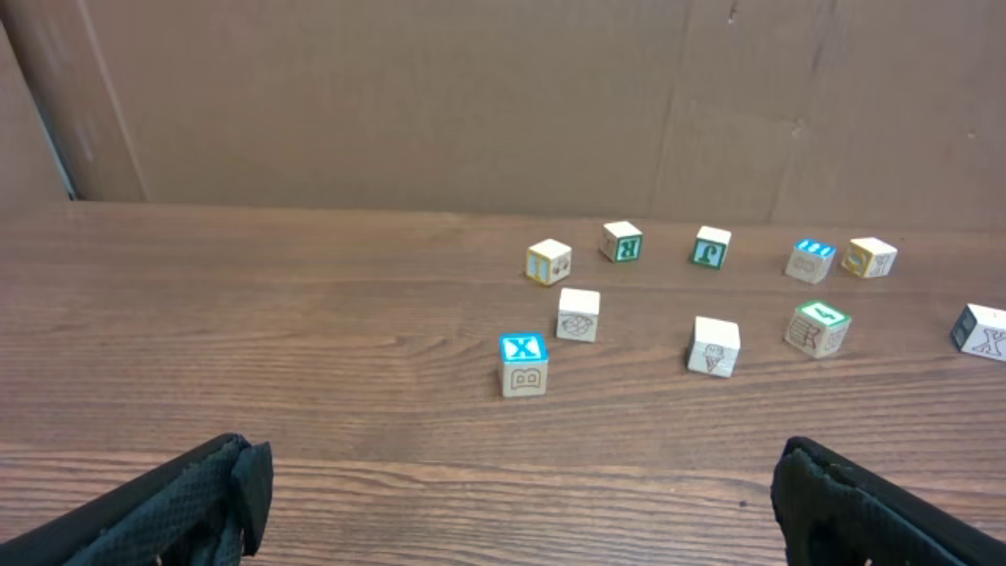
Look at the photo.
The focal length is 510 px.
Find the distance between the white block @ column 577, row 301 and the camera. ~398 millimetres.
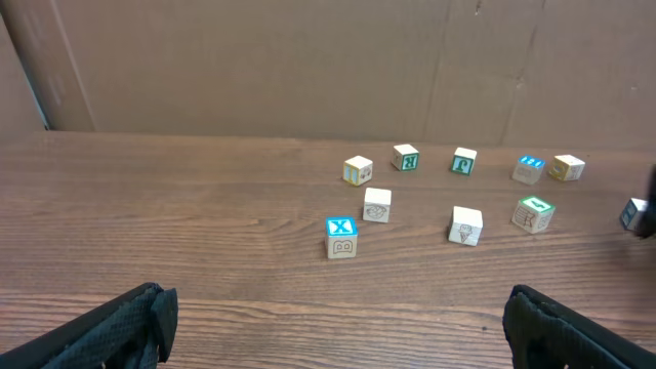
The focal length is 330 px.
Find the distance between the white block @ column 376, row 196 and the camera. ~398 millimetres.
